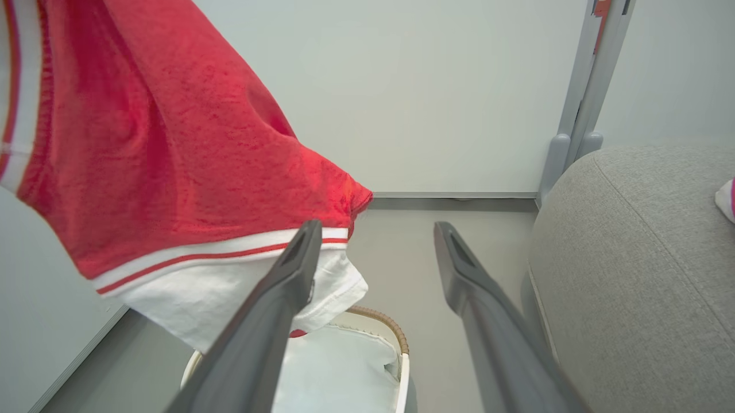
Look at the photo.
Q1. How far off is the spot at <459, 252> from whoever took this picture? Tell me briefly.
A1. About 9.2 centimeters.

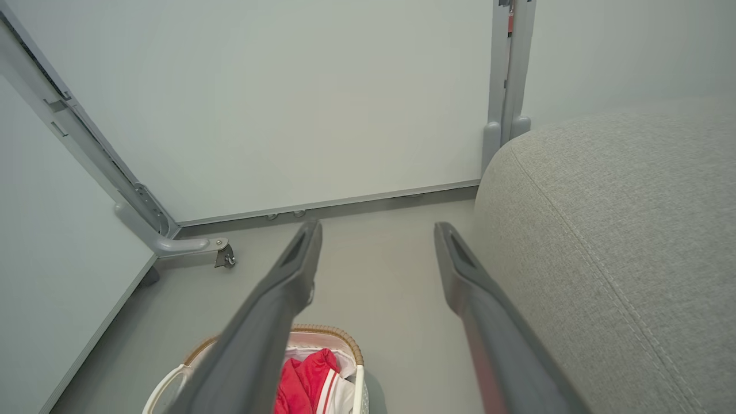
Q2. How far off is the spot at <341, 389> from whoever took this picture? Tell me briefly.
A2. About 40.3 centimeters.

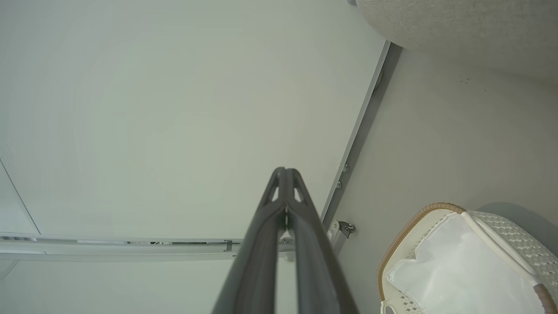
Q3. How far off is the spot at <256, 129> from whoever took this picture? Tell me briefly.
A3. About 71.9 centimeters.

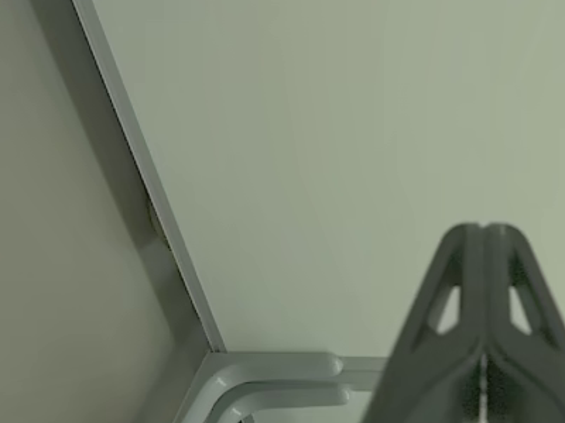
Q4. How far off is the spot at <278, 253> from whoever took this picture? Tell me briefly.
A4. About 85.5 centimeters.

